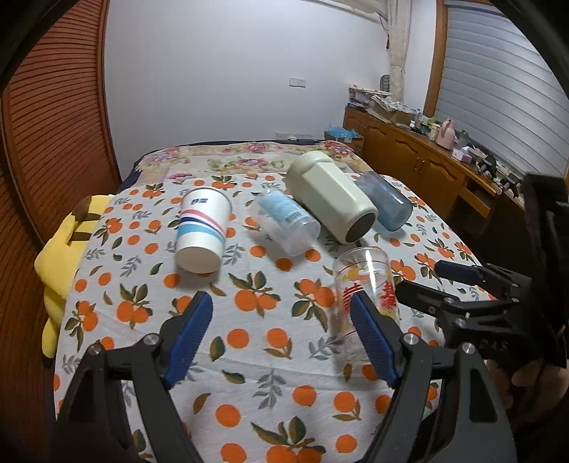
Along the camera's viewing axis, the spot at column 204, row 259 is 0.7 ft out.
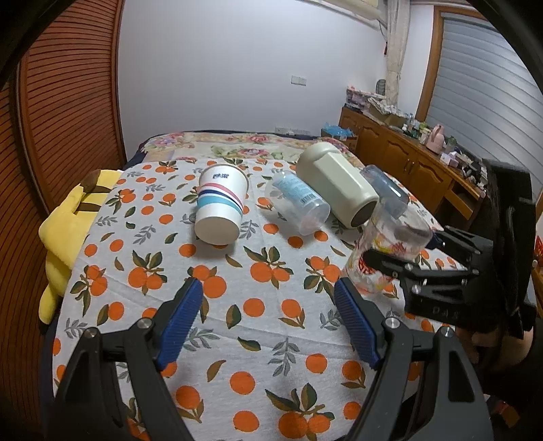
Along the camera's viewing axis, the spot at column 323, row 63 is 5.4 ft out.
